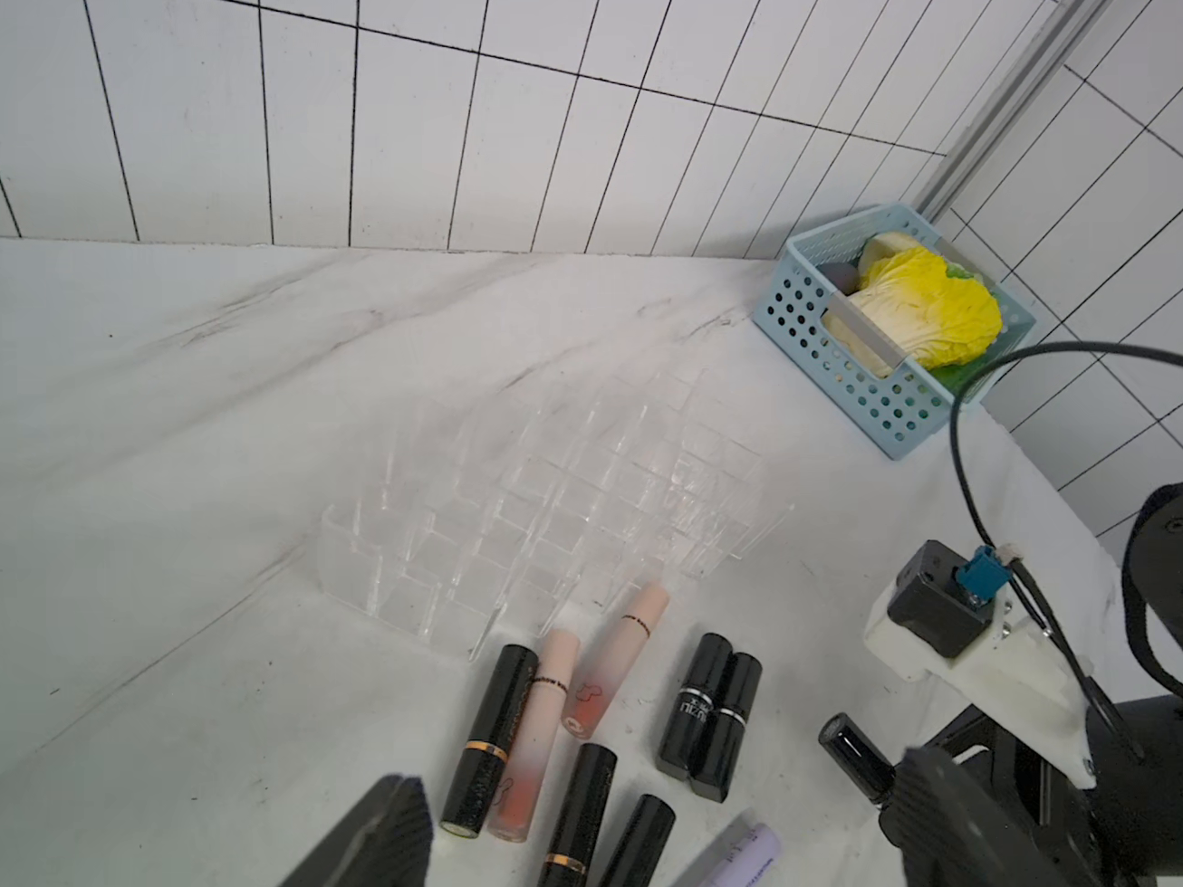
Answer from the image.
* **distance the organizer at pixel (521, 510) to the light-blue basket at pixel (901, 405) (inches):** 13
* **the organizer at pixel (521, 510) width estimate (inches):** 6
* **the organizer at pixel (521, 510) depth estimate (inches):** 15
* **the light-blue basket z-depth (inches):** 20
